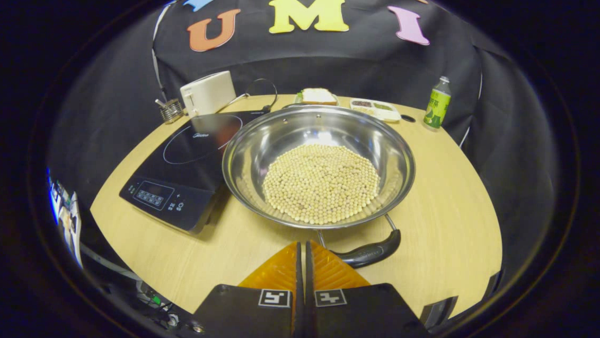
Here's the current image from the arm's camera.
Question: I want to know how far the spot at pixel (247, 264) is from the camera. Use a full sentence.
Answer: The camera sees the spot at pixel (247, 264) at a depth of 18 cm.

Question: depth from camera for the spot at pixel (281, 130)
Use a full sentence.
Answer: Measured from the camera, the spot at pixel (281, 130) is 32 cm away.

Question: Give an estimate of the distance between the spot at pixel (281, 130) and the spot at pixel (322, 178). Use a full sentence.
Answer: The straight-line distance between the spot at pixel (281, 130) and the spot at pixel (322, 178) is 13 cm.

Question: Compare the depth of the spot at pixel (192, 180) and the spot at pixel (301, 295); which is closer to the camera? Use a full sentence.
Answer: Of the spot at pixel (192, 180) and the spot at pixel (301, 295), the shallower in depth is the spot at pixel (301, 295).

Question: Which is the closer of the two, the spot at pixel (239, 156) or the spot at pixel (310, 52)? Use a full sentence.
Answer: In the depth comparison of the spot at pixel (239, 156) and the spot at pixel (310, 52), the closer one is the spot at pixel (239, 156).

